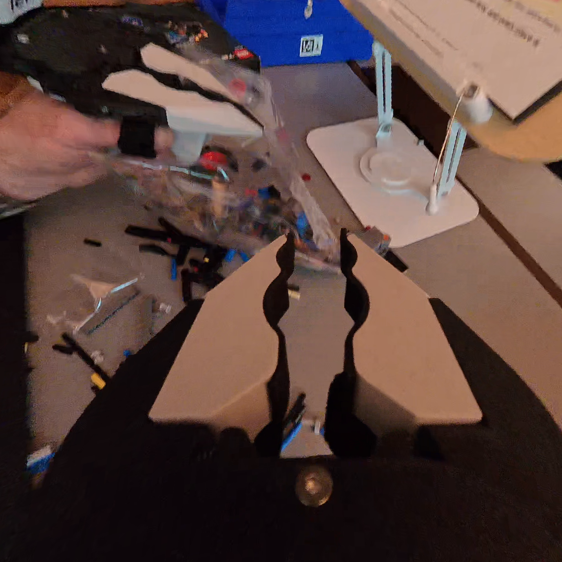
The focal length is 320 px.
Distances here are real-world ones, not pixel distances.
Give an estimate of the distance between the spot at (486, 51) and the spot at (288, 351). 29.3 centimetres.
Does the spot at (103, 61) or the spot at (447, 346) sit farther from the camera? The spot at (103, 61).
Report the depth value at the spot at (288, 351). 29.8 centimetres.
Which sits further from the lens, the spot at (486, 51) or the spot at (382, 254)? The spot at (382, 254).
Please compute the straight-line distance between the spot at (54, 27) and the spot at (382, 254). 32.2 centimetres.
